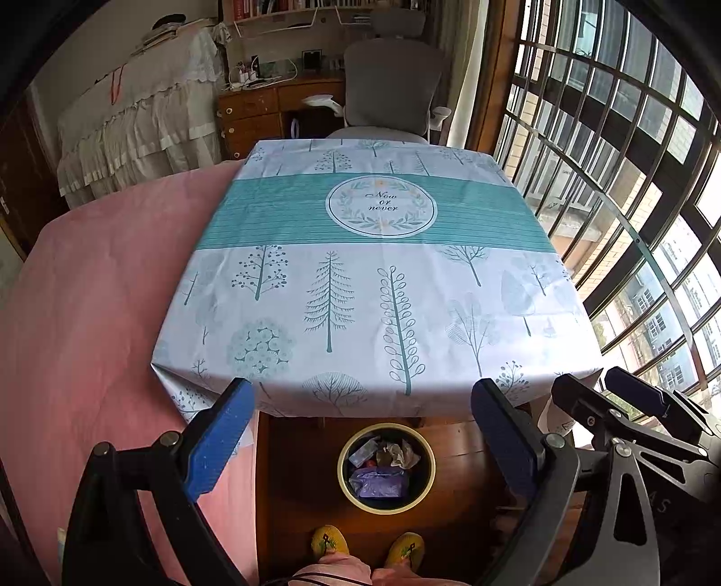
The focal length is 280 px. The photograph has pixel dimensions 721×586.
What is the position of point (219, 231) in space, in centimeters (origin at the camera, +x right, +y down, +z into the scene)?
(-24.9, -13.0, 43.9)

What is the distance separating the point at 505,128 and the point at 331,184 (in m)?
1.052

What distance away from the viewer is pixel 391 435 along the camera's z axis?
0.697 m

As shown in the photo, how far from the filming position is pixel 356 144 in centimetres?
64.5

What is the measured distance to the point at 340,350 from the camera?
12.47 inches

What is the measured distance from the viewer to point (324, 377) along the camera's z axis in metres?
0.298

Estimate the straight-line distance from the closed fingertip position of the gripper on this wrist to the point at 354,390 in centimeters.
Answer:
17.7

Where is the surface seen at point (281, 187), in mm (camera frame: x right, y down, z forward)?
(-158, -239, 516)

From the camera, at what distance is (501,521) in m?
0.601

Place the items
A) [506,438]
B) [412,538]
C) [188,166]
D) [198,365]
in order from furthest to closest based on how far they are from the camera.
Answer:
[188,166] > [412,538] > [198,365] > [506,438]

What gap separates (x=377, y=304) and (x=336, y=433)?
0.671 meters

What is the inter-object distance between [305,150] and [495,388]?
70.4 cm

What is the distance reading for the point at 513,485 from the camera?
0.218 ft

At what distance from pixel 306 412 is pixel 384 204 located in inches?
14.60

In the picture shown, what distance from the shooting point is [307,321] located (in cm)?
33.8

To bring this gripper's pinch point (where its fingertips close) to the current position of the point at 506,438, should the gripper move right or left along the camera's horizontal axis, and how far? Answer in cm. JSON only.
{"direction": "right", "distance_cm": 5.1}

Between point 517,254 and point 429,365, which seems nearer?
point 429,365

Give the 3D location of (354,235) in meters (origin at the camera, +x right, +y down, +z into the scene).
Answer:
(-0.007, -0.109, 0.430)

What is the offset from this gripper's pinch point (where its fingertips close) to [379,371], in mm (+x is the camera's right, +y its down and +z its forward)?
(22, 39, 173)

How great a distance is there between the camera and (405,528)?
66.6 centimetres

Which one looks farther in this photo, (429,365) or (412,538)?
(412,538)

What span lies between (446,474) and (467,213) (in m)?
0.802

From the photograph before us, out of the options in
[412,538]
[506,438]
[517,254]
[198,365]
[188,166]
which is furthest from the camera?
[188,166]

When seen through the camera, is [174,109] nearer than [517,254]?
No

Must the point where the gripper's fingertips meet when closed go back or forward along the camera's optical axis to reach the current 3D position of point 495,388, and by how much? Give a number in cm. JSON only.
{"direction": "back", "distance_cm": 3.3}

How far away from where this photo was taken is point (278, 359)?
1.011 feet

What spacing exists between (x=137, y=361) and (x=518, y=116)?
1522 mm
